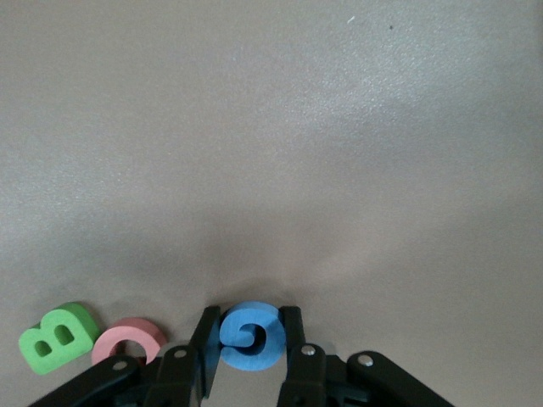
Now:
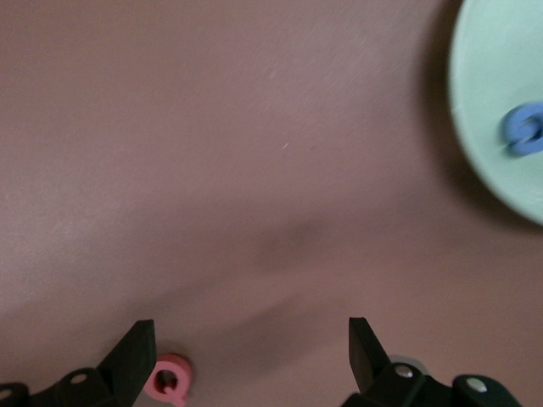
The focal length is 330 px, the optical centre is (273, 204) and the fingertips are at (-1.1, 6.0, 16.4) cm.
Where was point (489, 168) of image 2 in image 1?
out of view
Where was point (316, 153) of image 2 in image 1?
[399, 34]
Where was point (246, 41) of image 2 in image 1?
out of view
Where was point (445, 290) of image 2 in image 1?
out of view
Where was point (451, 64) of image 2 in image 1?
out of view
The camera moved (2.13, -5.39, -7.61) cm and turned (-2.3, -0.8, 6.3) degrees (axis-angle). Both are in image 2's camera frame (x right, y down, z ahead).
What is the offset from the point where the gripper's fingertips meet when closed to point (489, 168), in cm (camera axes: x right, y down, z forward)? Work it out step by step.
Same point in image 1: out of view, so can't triangulate
Depth ≈ 19.1 cm
Right of the camera ≈ 12.7 cm
Down from the camera ≈ -2.1 cm
Offset = (right, down, depth) - fingertips = (12.7, -2.1, 19.1) - (-1.1, 6.0, 16.4) = (13.8, -8.1, 2.7) cm
Between the fingers? no
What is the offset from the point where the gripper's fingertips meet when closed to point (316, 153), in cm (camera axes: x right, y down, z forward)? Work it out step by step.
Same point in image 1: (399, 34)
Lens distortion: small
Without the rotation = (399, 34) rotated by (2.3, 0.8, -6.3) degrees = (386, 2)
Parallax in y = 2 - 153 = -151 px
Pixels from centre = 2 - 204 = -202 px
Depth = (focal length · move down - pixels from centre · move ahead) / parallax = (330 · (-5.39) - (-202) · (-7.61)) / (-151) = (-1778.7 - 1537.22) / (-151) = -3315.92 / (-151) = 22.0 cm
Right of the camera = (x - centre x) · depth / focal length = (316 - 273) · 22.0 / 330 = 2.9 cm
Down from the camera = (y - centre y) · depth / focal length = (153 - 204) · 22.0 / 330 = -3.4 cm
Offset = (right, down, depth) - fingertips = (2.9, -3.4, 22.0) - (-1.1, 6.0, 16.4) = (4.0, -9.4, 5.6) cm
Between the fingers? no
